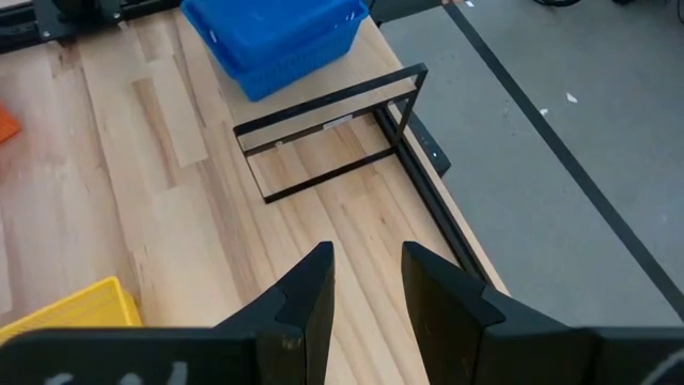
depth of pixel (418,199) Roughly 0.494m from the viewpoint.
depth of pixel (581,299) Roughly 1.268m from the viewpoint.
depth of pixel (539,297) Roughly 1.260m from the viewpoint.
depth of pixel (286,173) Roughly 0.499m from the viewpoint.
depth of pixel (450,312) Roughly 0.071m from the viewpoint.
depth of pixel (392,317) Roughly 0.434m from the viewpoint.
